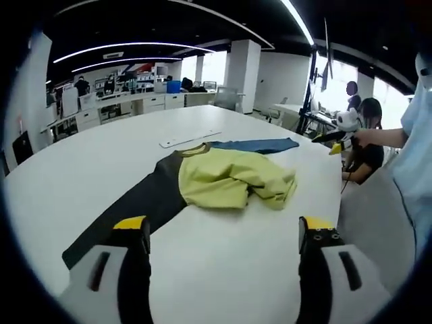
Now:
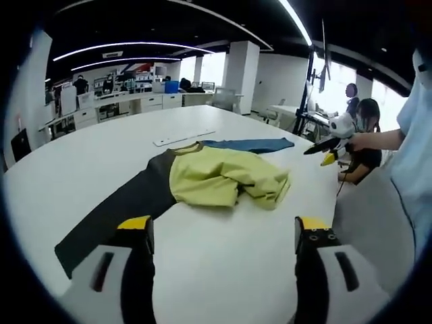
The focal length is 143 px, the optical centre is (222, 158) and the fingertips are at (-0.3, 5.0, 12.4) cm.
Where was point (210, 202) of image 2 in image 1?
[221, 204]
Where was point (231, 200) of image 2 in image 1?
[241, 202]
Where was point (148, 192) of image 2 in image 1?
[157, 195]
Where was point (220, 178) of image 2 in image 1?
[229, 180]
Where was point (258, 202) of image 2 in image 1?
[268, 203]
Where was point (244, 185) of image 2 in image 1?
[254, 187]
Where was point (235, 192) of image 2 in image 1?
[245, 194]
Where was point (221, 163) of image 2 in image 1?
[231, 164]
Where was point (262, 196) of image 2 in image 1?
[271, 197]
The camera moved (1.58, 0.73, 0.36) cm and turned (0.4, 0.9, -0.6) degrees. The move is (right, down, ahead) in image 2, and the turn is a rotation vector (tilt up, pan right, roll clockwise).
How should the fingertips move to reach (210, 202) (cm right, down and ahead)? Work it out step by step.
In image 1: (221, 204)
Lens distortion: small
Corrected for the turn = (221, 204) rotated by (-0.4, -0.9, 0.6) degrees = (218, 205)
Disparity in x = 218 - 210 = 8 px, too small to triangulate
Depth ≈ 27.4 cm
Right of the camera ≈ -2.4 cm
Down from the camera ≈ 8.8 cm
Offset = (right, down, depth) - fingertips = (-2.4, 8.8, 27.4) - (-0.3, 5.0, 12.4) = (-2.1, 3.8, 15.0) cm
Is that point where the fingertips would close? no
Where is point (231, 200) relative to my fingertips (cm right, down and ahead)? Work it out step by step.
In image 1: (241, 202)
Lens distortion: small
Corrected for the turn = (241, 202) rotated by (-0.4, -0.9, 0.6) degrees = (238, 203)
Disparity in x = 238 - 231 = 7 px, too small to triangulate
Depth ≈ 27.0 cm
Right of the camera ≈ 1.6 cm
Down from the camera ≈ 8.3 cm
Offset = (right, down, depth) - fingertips = (1.6, 8.3, 27.0) - (-0.3, 5.0, 12.4) = (1.9, 3.3, 14.6) cm
Is that point where the fingertips would close? no
